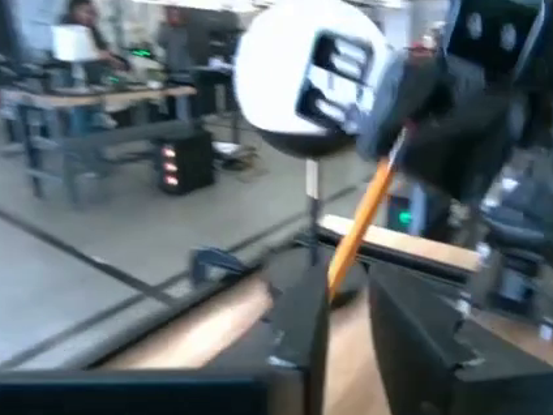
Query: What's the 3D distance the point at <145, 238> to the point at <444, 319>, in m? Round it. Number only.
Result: 3.10
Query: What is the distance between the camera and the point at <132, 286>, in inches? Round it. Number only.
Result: 96
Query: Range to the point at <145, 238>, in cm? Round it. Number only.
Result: 303
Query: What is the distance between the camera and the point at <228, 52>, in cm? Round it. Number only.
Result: 452
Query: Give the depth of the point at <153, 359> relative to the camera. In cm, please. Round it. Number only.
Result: 53
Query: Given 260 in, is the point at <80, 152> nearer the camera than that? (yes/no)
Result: Yes
